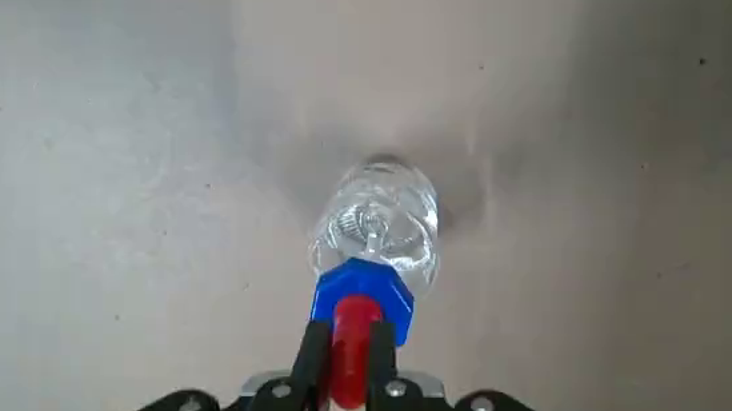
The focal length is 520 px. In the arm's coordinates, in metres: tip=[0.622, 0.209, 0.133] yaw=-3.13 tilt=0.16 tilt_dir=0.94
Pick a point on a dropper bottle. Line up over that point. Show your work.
Dropper bottle: at (374, 231)
Going straight down, the gripper lands at: (353, 346)
Offset right in the picture ≈ -0.001 m
Offset up in the picture ≈ 0.014 m
Picture right, in the arm's axes = (cos(yaw), sin(yaw)) = (cos(-3.13), sin(-3.13)) = (-1.000, -0.012)
Picture up, in the arm's axes = (-sin(yaw), cos(yaw)) = (0.012, -1.000)
Move = offset right * picture right + offset up * picture up = -0.001 * (-1.000, -0.012) + 0.014 * (0.012, -1.000) = (0.001, -0.014) m
New position = tip + move = (0.622, 0.209) + (0.001, -0.014) = (0.623, 0.195) m
Length of the move = sqrt(0.001^2 + (-0.014)^2) = 0.014 m
Lined up before the move (within 0.02 m)? 0.014 < 0.02, so yes
